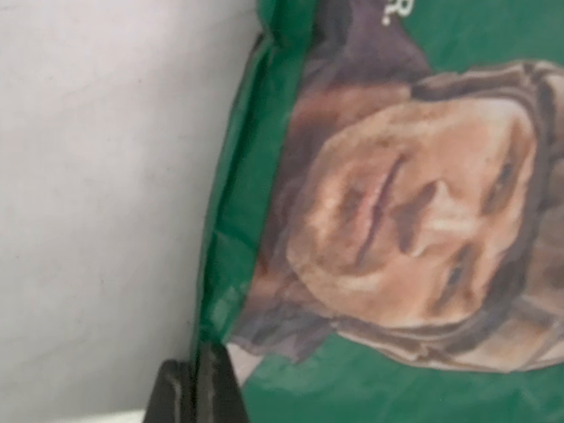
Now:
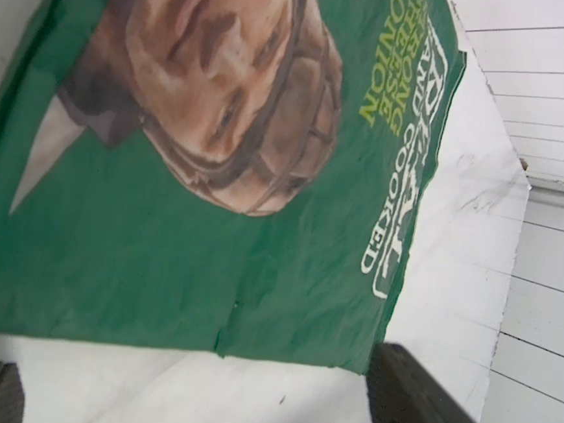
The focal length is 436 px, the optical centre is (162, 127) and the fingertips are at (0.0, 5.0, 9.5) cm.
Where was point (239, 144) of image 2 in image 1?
[485, 295]
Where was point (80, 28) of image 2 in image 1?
[236, 286]
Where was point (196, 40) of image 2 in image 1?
[388, 231]
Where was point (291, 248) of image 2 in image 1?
out of view
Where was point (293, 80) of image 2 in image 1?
[559, 190]
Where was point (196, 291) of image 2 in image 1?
out of view
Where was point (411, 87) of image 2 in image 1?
out of view
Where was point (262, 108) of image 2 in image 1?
[512, 244]
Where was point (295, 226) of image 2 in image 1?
out of view
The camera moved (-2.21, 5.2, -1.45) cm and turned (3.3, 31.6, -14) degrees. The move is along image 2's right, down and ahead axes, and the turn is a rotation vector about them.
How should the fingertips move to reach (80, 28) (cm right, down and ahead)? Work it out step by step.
In image 1: (236, 286)
Lens distortion: small
Corrected for the turn = (236, 286) rotated by (-3.3, -31.6, 14) degrees = (-64, 314)
Parallax in y = 314 - 28 = 286 px
Pixels from centre = 314 - 127 = 187 px
Depth = (focal length × move down - pixels from centre × move ahead) / parallax = (436 × 5.2 - 187 × (-1.45)) / 286 = (2267.2 - (-271.15)) / 286 = 2538.35 / 286 = 8.9 cm
Right of the camera = (x - centre x) × depth / focal length = (80 - 162) × 8.9 / 436 = -1.7 cm
Down from the camera = (y - centre y) × depth / focal length = (28 - 127) × 8.9 / 436 = -2.0 cm
Offset = (right, down, depth) - fingertips = (-1.7, -2.0, 8.9) - (0.0, 5.0, 9.5) = (-1.7, -7.0, -0.6) cm
Between the fingers? no
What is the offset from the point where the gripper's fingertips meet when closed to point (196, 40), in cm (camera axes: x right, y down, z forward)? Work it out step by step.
In image 1: (388, 231)
Lens distortion: small
Corrected for the turn = (388, 231) rotated by (-3.3, -31.6, 14) degrees = (102, 266)
Parallax in y = 266 - 40 = 226 px
Pixels from centre = 266 - 127 = 139 px
Depth = (focal length × move down - pixels from centre × move ahead) / parallax = (436 × 5.2 - 139 × (-1.45)) / 226 = (2267.2 - (-201.55)) / 226 = 2468.75 / 226 = 10.9 cm
Right of the camera ≈ 0.8 cm
Down from the camera ≈ -2.0 cm
Offset = (right, down, depth) - fingertips = (0.8, -2.0, 10.9) - (0.0, 5.0, 9.5) = (0.8, -7.0, 1.4) cm
Between the fingers? no
